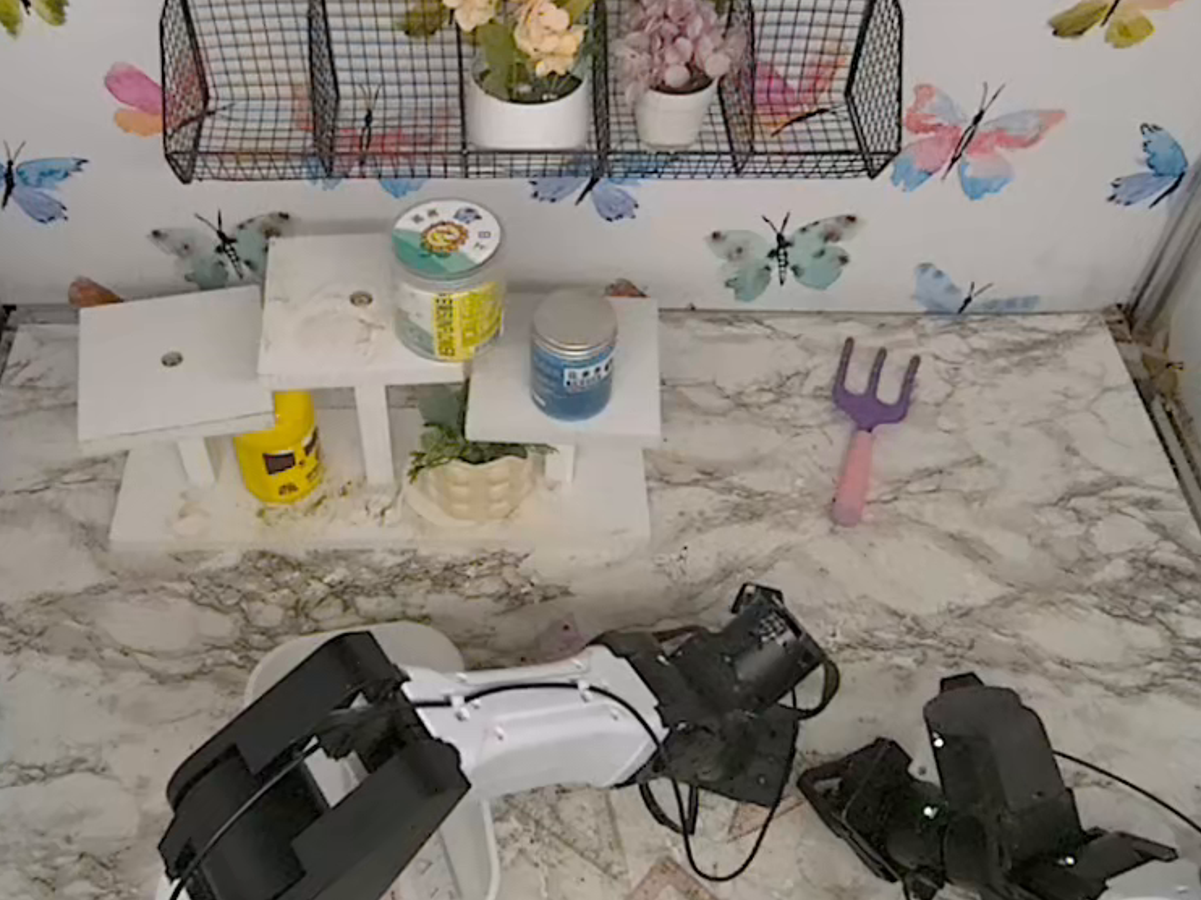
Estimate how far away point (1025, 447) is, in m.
1.134
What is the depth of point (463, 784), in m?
0.518
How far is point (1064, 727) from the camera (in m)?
0.958
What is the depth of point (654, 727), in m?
0.654
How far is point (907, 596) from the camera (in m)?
1.029
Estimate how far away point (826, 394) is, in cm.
117.3
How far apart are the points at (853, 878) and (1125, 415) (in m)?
0.555
